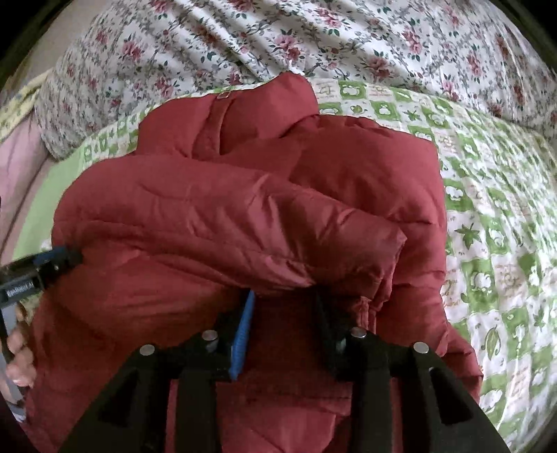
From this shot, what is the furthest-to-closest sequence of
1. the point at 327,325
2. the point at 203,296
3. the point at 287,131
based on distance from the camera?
1. the point at 287,131
2. the point at 203,296
3. the point at 327,325

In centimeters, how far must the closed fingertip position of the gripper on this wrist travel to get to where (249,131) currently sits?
16.7

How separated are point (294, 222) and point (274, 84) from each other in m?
0.189

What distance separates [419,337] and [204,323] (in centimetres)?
11.3

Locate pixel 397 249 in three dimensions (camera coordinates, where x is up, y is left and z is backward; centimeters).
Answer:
(-0.5, -5.4, -8.9)

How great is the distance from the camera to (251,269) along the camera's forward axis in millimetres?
105

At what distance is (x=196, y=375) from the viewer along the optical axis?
53mm

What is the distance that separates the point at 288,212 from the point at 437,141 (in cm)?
24.6

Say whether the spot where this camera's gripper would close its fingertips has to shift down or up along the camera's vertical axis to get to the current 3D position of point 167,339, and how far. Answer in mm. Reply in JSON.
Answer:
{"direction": "down", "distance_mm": 19}

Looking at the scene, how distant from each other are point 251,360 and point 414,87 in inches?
16.23

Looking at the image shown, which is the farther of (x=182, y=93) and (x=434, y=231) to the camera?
(x=182, y=93)

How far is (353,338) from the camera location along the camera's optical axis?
7.1 cm

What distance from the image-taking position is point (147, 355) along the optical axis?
0.057 metres

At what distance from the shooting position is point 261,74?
0.886ft

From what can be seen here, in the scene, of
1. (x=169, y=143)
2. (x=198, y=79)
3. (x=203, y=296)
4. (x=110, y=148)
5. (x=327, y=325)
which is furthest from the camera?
(x=110, y=148)

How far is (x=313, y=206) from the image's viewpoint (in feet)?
0.330

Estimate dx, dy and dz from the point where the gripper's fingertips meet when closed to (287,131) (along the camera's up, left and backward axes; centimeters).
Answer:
(14.8, -0.4, -7.3)

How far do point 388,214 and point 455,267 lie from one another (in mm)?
88

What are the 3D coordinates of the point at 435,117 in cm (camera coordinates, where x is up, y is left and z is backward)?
(17.6, -22.2, -21.3)

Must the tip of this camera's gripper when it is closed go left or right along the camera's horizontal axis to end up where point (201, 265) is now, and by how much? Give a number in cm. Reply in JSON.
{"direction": "left", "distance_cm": 4.6}

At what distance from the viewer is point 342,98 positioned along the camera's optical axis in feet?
0.821

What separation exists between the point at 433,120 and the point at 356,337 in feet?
1.022

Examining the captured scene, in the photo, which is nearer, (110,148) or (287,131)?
(287,131)

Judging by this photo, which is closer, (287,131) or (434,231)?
(434,231)

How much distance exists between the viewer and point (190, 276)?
11.4cm

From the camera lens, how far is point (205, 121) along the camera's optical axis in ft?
0.748

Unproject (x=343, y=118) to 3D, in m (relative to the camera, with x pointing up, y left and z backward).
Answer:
(0.127, -0.064, -0.194)
